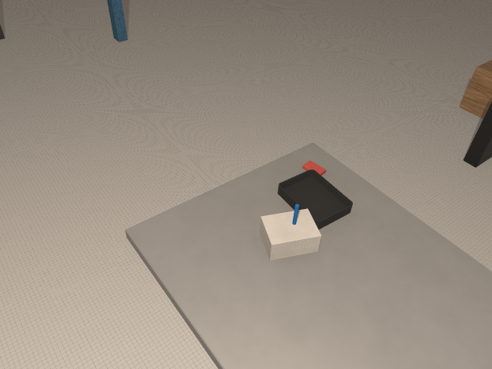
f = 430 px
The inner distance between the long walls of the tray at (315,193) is 0.104 meters.
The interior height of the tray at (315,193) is 0.022 meters.
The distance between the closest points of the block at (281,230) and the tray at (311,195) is 0.008 meters.
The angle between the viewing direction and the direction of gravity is 48 degrees.
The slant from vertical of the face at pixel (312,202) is 90 degrees.
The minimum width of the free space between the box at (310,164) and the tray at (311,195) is 0.008 meters.
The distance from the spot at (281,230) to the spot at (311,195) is 0.180 meters.
